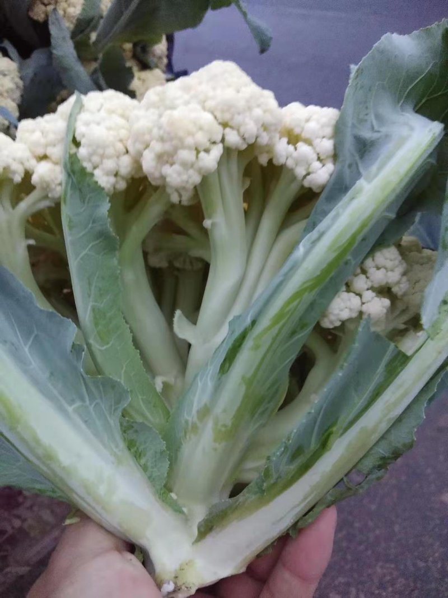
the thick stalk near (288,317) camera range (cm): 37.7
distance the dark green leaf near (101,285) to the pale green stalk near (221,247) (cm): 6.2
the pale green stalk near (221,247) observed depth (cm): 40.9
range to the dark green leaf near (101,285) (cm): 39.2
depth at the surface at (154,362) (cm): 42.7
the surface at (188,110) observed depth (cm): 39.5
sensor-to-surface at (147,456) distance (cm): 38.9
